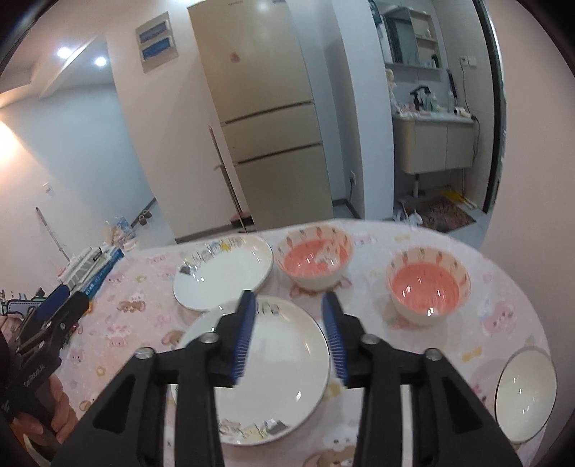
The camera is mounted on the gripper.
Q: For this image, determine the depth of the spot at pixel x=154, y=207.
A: 320.1 centimeters
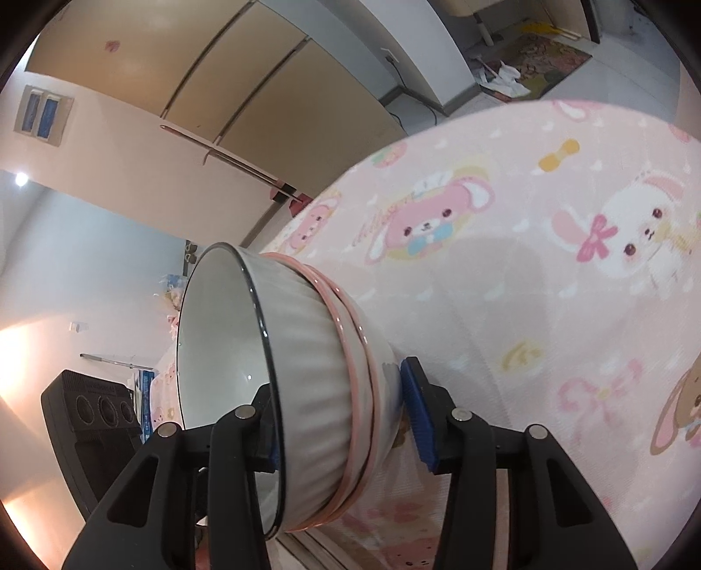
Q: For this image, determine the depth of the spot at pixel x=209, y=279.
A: 11.9 centimeters
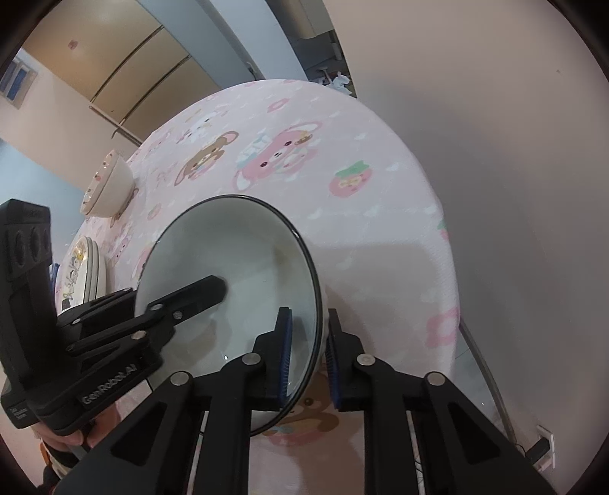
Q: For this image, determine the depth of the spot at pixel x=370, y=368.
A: 7.0 centimeters
